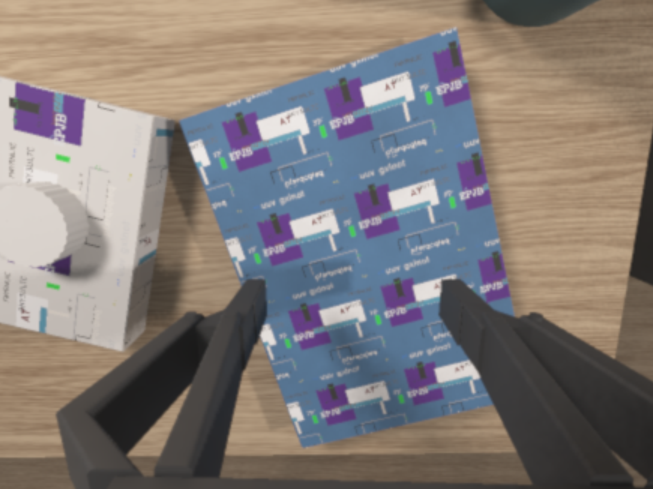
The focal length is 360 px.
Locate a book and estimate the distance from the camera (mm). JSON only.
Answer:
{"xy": [359, 233], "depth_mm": 218}

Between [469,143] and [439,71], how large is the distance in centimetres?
4.3

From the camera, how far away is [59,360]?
27.5 centimetres

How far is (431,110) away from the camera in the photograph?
7.83 inches

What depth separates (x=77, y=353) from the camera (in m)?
0.273

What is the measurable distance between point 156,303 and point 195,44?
0.180m

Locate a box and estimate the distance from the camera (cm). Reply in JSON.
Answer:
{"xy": [68, 153], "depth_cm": 20.2}

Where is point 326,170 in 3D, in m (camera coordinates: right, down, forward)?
(0.000, -0.044, 0.208)

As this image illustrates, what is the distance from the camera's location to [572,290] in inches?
10.13

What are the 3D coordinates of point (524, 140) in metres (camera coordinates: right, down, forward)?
(0.126, -0.067, 0.229)

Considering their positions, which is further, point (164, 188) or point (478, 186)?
point (164, 188)

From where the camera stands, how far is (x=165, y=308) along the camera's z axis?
0.262m

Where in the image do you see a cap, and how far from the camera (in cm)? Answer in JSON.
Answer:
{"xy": [35, 222], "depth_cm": 19.5}

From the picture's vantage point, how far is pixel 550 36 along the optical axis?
21.3 cm

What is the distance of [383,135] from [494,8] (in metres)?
0.099

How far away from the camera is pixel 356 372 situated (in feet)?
0.804

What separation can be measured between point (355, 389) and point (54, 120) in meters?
0.249

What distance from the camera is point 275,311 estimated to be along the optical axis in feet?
0.764
